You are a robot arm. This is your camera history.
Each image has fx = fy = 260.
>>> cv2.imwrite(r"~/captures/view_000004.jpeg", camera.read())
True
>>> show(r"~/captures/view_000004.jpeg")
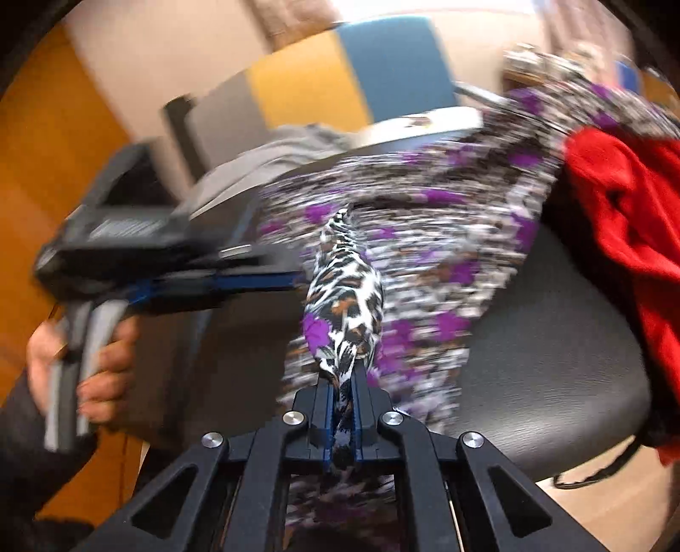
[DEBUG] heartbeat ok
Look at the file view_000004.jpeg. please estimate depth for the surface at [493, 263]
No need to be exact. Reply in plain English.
I'd say 20 cm.
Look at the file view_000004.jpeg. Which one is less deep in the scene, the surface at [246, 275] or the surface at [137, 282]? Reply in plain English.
The surface at [137, 282] is the nearer one.
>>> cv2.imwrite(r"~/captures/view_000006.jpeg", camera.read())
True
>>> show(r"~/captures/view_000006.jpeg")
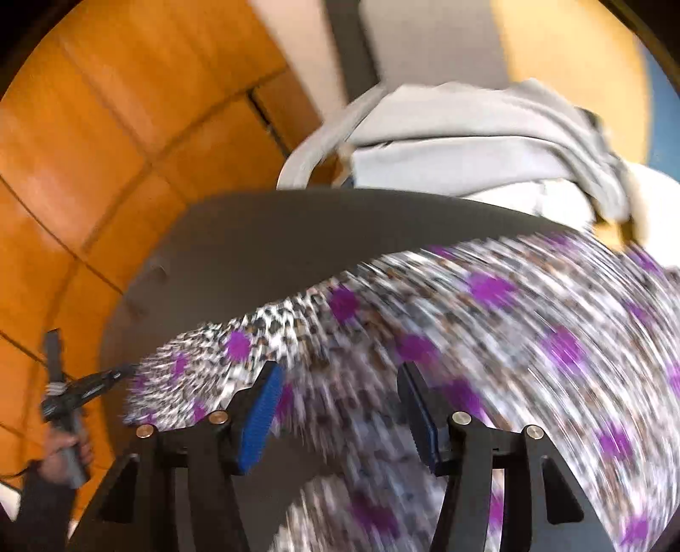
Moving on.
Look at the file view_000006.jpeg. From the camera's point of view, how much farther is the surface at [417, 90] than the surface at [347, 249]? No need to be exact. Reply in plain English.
It's 21 cm farther away.
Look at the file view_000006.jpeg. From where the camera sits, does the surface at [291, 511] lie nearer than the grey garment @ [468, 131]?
yes
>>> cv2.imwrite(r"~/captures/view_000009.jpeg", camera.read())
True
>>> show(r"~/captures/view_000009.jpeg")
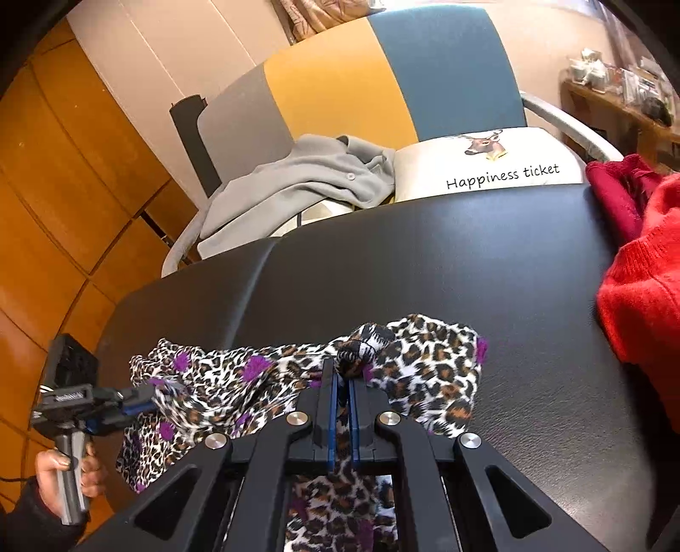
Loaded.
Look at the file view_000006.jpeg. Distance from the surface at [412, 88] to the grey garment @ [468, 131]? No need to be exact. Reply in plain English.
Roughly 26 cm.
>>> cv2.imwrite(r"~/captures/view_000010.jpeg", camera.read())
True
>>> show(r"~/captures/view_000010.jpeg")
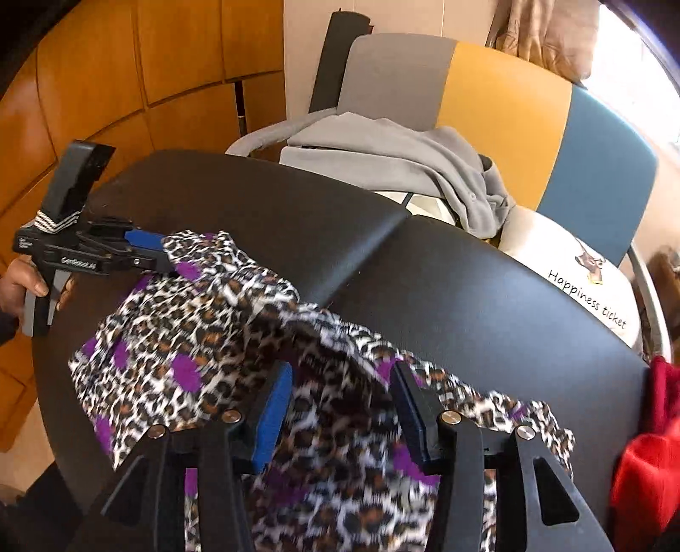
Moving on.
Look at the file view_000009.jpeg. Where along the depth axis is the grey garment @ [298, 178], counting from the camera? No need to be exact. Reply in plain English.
Around 63 cm.
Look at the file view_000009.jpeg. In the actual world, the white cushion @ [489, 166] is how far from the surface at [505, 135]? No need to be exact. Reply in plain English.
Estimated: 14 cm.
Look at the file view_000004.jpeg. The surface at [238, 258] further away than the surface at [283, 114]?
no
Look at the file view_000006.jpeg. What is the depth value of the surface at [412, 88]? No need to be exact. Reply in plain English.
About 50 cm.
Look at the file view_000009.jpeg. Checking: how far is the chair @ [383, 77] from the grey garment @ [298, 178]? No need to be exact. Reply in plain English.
Looks like 40 cm.
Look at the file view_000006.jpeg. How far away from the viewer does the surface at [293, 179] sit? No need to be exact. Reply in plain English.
Looks like 48 cm.
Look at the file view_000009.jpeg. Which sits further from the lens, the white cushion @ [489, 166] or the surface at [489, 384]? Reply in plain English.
The white cushion @ [489, 166], by depth.
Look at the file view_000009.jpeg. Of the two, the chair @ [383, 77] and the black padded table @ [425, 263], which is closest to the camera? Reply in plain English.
The black padded table is closer to the camera.
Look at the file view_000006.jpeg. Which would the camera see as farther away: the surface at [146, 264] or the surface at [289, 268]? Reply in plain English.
That would be the surface at [146, 264].
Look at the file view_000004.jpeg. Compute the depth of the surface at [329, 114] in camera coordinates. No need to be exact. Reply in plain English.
83 cm.
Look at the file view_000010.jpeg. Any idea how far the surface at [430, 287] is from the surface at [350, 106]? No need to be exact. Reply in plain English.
Close to 82 cm.
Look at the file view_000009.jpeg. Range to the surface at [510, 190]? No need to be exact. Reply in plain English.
Estimated at 27 cm.
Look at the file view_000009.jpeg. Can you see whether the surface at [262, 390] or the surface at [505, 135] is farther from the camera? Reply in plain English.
Farther: the surface at [505, 135]
